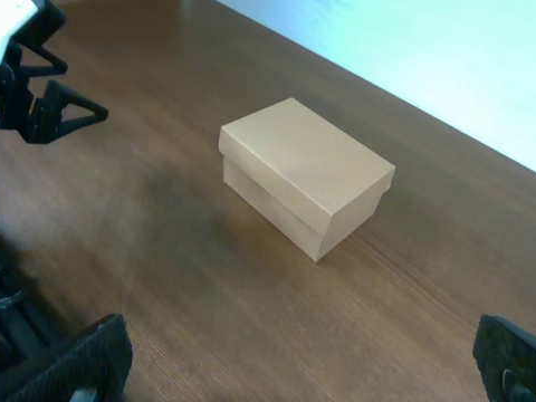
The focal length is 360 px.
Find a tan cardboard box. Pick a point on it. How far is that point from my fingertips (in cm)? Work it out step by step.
Where the fingertips would meet: at (305, 332), depth ≈ 9.5 cm
Tan cardboard box: at (310, 178), depth ≈ 43.9 cm
Forward = object depth - fingertip depth = 43.9 - 9.5 = 34.4 cm
Right of the fingertips ≈ 0.6 cm
Down from the fingertips ≈ -6.1 cm
Distance = √(forward² + right² + down²) = √(34.4² + 0.6² + (-6.1)²) = 34.9 cm
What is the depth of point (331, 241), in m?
0.475
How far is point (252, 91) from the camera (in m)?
0.738
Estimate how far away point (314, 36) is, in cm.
88.1
